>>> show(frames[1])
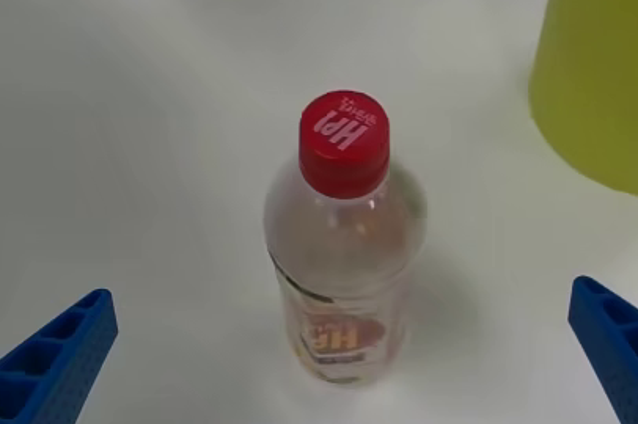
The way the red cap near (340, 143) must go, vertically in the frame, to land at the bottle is down.
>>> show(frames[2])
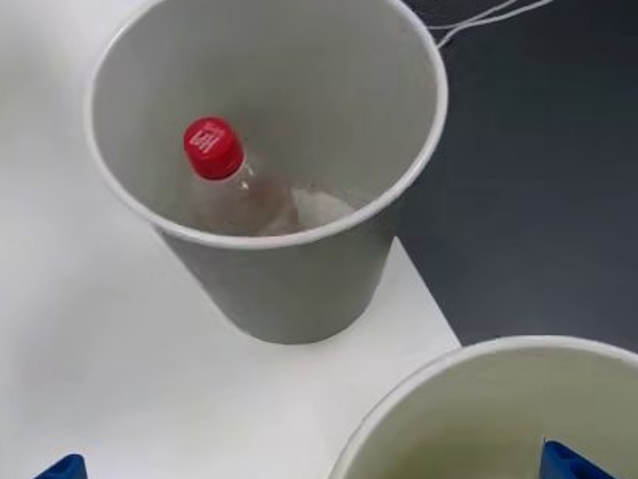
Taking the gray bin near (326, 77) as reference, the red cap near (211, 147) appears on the left side in the photo.
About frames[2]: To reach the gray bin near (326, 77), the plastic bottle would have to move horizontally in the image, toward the right.
